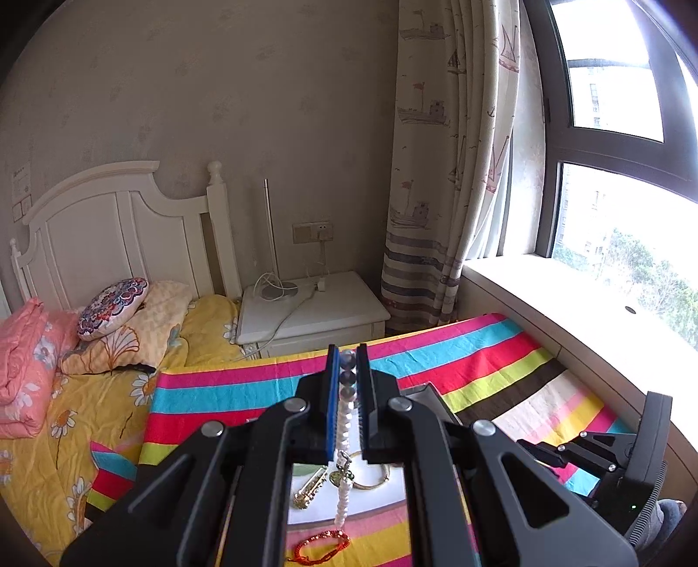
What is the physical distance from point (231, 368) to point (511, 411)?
0.517 meters

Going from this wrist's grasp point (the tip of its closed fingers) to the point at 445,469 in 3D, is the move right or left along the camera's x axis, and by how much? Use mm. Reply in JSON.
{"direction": "right", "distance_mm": 22}

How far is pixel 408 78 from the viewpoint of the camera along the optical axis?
731 mm

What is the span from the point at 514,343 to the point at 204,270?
113.0 centimetres

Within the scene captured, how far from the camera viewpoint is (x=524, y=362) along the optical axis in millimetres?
453

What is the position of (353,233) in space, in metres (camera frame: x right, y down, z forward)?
(0.024, -0.237, 1.192)

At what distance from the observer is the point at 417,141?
2.637 feet

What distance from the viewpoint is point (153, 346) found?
0.680 m

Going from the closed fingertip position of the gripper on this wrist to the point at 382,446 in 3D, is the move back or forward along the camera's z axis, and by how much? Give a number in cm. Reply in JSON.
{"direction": "back", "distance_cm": 6.8}

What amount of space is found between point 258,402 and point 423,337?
35.8cm

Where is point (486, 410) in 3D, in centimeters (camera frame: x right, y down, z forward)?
(22.6, 20.2, 36.6)

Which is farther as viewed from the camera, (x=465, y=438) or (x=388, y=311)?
(x=388, y=311)

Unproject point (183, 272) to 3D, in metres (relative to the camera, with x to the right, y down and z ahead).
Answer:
(-0.707, -0.063, 1.004)

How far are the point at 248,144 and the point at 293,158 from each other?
19.6 centimetres

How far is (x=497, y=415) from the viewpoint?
35.2 centimetres

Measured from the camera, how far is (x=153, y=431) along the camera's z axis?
314 mm

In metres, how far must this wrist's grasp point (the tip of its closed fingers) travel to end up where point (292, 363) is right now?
0.396

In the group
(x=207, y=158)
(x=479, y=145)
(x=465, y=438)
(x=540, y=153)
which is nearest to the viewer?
(x=465, y=438)

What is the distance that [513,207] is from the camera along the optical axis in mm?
757

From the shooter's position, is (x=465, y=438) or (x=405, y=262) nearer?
(x=465, y=438)

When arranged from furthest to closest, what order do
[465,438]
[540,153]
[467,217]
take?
1. [540,153]
2. [467,217]
3. [465,438]

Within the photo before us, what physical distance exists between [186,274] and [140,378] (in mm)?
522

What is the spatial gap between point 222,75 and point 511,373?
134.6 centimetres

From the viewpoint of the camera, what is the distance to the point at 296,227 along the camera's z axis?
1108 millimetres

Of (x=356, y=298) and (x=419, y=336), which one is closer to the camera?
(x=419, y=336)

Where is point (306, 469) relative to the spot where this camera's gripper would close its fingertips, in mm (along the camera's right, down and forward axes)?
(-53, 198, 152)

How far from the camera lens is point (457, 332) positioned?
56.6 cm
